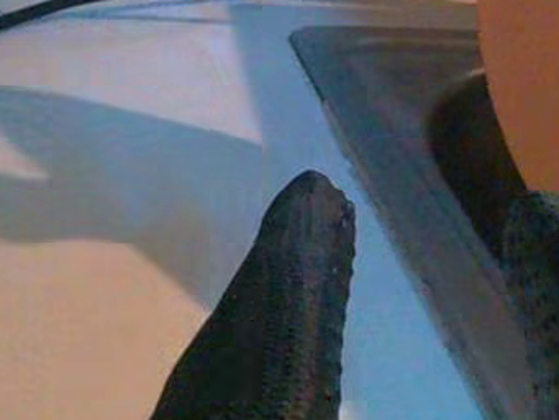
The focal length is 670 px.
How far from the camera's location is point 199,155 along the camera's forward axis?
0.836 feet

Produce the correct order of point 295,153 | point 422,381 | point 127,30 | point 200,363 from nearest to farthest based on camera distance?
point 200,363 < point 422,381 < point 295,153 < point 127,30

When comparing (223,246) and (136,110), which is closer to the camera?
(223,246)

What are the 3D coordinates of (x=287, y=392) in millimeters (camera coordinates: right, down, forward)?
(1, 17, 62)

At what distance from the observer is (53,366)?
0.568 feet

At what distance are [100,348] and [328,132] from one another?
0.443ft

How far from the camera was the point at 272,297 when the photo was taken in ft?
0.23

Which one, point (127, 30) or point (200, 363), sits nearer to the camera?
point (200, 363)

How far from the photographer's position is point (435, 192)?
24.9 centimetres

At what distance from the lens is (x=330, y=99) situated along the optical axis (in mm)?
297

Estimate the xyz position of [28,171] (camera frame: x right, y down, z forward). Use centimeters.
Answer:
(-8.3, -1.3, 23.6)

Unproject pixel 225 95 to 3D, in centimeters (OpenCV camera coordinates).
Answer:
(-2.3, -4.9, 29.4)

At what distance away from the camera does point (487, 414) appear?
168mm

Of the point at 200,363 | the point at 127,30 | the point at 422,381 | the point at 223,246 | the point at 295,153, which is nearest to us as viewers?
the point at 200,363

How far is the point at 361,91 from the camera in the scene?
306mm

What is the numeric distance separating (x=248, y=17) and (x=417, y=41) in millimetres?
91

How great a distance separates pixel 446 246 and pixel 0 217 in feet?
0.46

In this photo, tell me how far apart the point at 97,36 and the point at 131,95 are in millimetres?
52

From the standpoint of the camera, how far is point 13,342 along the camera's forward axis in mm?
179

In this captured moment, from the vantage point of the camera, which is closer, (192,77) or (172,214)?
(172,214)

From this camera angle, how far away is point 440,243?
223 mm

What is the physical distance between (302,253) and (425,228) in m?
0.16

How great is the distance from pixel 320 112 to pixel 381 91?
3.8 cm
